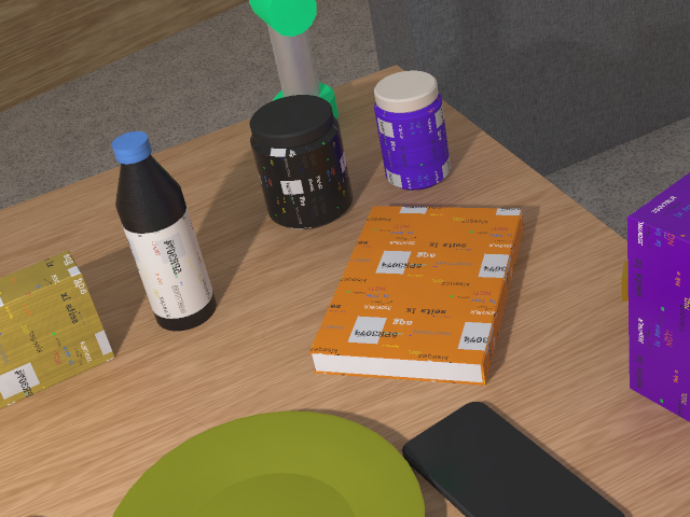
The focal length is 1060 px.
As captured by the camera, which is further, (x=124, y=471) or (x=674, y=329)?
(x=124, y=471)

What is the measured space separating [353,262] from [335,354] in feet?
0.400

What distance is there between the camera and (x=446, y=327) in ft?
2.823

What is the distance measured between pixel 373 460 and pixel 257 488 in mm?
89

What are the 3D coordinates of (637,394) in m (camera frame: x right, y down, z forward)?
(0.220, 0.102, 0.798)

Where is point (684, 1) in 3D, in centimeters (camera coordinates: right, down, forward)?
(77.2, -58.6, 242.4)

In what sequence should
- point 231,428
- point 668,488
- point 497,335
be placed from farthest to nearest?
1. point 497,335
2. point 231,428
3. point 668,488

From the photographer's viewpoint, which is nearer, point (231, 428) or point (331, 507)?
point (331, 507)

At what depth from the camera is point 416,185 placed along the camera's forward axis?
106.1 centimetres

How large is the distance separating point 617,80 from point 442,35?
502 millimetres

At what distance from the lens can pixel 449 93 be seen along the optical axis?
2277 millimetres

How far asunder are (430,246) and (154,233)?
244 mm

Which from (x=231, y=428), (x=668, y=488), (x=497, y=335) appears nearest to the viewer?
(x=668, y=488)

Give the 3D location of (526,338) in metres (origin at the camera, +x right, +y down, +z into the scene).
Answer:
(0.148, 0.066, 0.868)

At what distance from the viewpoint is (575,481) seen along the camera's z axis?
732 mm

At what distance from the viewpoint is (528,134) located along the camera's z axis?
7.958 feet

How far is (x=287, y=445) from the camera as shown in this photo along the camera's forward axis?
0.801 meters

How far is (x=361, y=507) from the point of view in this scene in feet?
2.452

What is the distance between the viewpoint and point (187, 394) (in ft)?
2.898

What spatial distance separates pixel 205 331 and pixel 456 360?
24.3 cm

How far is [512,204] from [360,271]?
0.596ft

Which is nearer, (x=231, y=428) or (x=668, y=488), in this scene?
(x=668, y=488)

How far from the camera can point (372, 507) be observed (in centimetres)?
74.3
